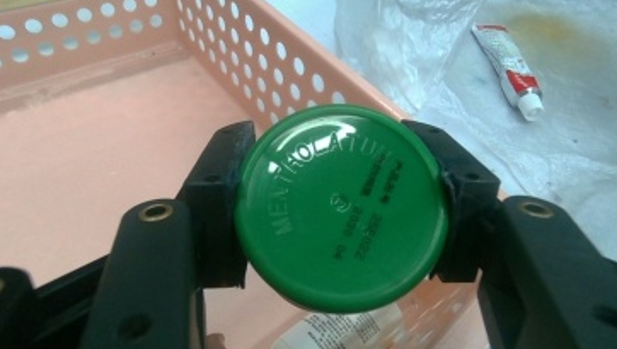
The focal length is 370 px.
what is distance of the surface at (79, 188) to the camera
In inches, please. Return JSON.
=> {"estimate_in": 8.1}
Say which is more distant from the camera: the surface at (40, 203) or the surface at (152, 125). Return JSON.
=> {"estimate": "surface at (152, 125)"}
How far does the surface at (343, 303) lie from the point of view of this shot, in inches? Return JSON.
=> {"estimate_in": 3.0}
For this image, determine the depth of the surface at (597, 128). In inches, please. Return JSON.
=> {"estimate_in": 11.1}
